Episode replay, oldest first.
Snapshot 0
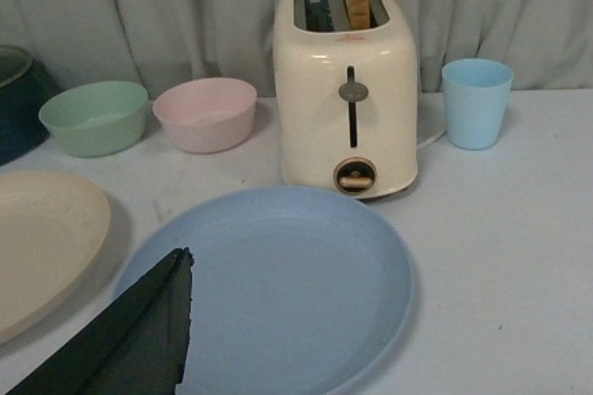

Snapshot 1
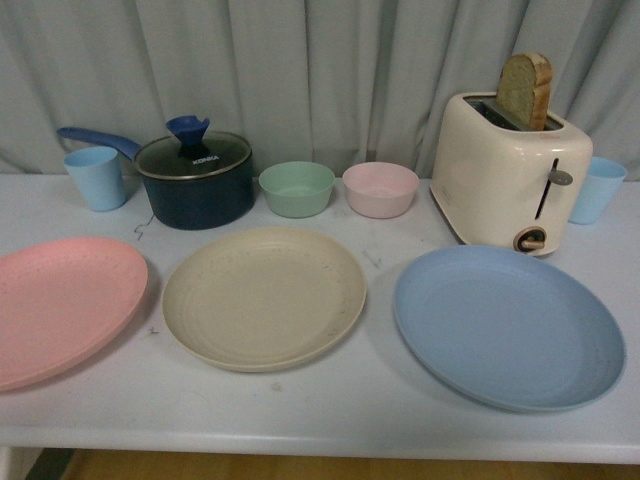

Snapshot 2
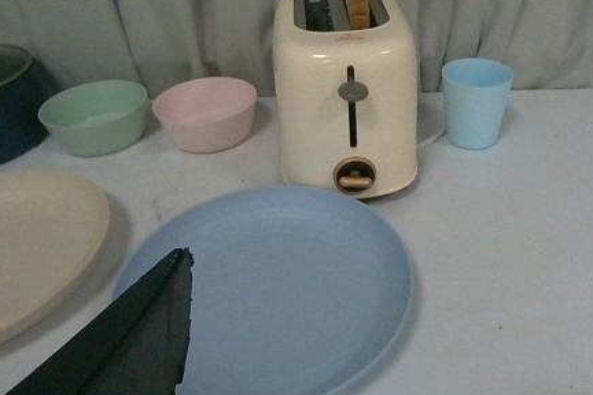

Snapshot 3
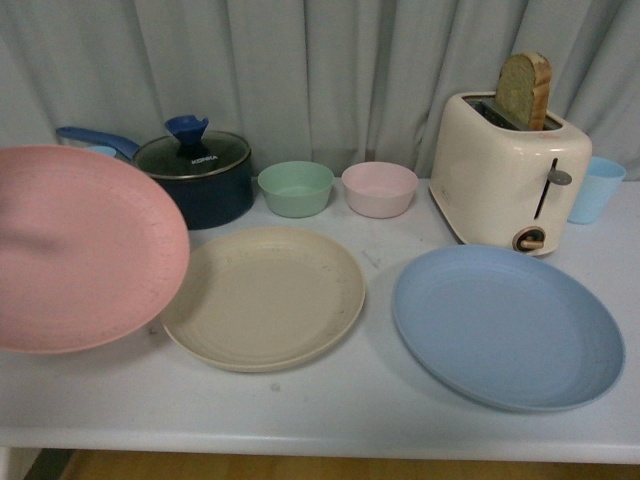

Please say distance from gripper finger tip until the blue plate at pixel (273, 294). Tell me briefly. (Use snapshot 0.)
The blue plate at pixel (273, 294) is 13.9 inches away.
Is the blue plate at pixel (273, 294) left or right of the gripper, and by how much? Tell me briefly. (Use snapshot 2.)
Around 2.7 inches left.
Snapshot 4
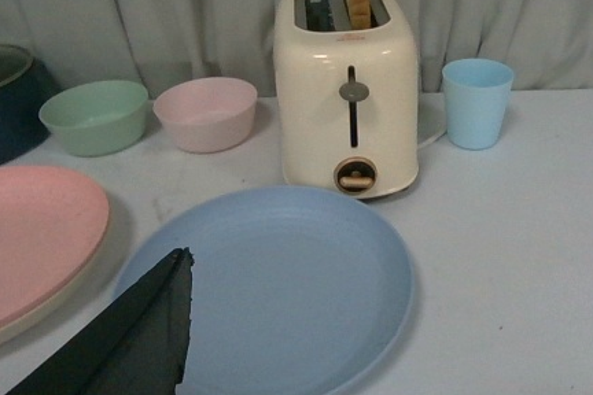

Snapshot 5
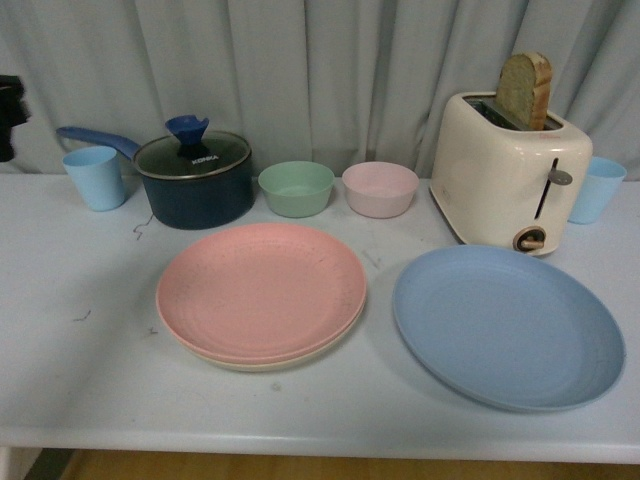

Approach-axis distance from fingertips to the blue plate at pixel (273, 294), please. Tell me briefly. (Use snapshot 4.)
9.1 inches forward.
